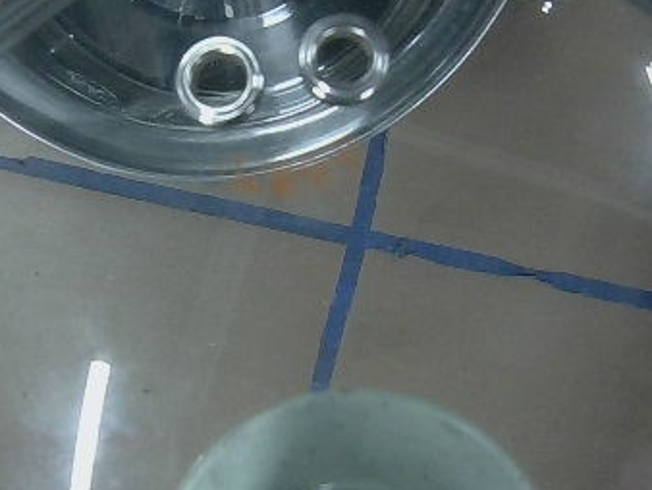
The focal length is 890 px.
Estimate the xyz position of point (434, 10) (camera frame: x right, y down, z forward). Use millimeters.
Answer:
(39, -84, 328)

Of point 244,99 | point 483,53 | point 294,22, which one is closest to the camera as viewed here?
point 244,99

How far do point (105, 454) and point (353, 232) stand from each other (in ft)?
0.615

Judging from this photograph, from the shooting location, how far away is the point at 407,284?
47.3 centimetres

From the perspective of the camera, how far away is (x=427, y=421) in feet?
0.533

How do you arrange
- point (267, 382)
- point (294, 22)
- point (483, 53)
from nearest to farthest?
1. point (294, 22)
2. point (483, 53)
3. point (267, 382)

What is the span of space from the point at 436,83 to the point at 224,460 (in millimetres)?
191

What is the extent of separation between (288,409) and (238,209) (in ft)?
1.005

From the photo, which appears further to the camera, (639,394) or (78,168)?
(639,394)

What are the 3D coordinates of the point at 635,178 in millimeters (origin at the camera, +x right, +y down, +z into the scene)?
(158, -34, 463)

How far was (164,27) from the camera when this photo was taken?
15.49 inches

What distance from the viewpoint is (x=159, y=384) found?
1.584 ft

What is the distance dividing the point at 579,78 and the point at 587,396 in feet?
0.561

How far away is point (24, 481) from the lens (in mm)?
494

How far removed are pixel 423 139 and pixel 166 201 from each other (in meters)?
0.135

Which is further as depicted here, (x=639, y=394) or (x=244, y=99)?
(x=639, y=394)

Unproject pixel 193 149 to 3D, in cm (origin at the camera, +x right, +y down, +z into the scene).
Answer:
(-4.9, -3.5, 33.3)

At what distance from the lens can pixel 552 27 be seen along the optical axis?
446 mm

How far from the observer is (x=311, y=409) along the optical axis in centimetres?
16.2

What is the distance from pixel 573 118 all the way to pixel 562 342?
119 millimetres

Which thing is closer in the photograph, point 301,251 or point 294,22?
point 294,22

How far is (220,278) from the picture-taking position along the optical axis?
0.470 metres

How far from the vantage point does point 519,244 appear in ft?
1.542
